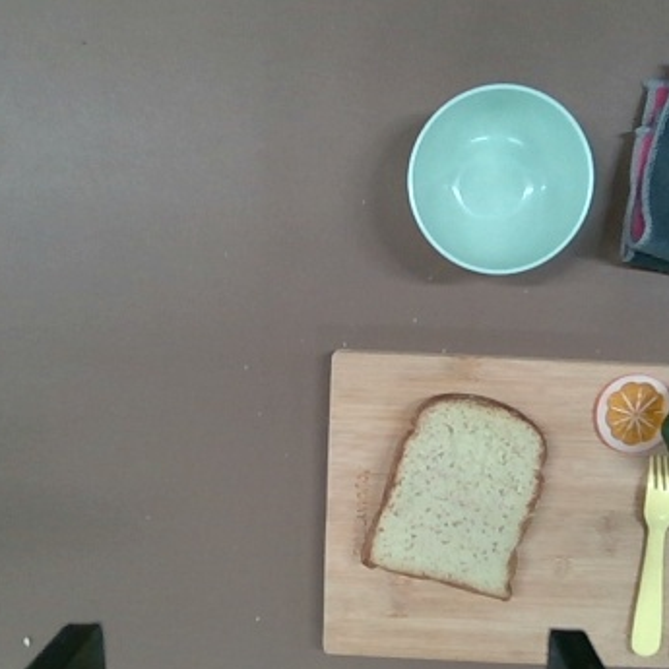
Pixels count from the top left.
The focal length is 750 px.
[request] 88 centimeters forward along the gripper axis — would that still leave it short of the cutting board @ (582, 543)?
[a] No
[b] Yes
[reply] a
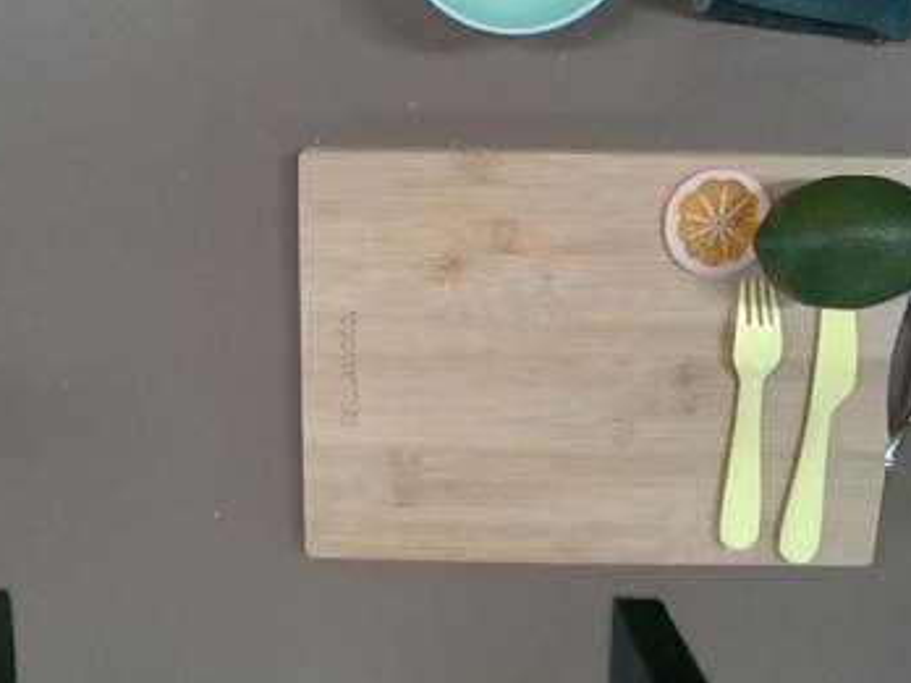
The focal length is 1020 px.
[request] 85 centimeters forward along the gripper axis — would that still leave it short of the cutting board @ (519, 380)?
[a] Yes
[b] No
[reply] b
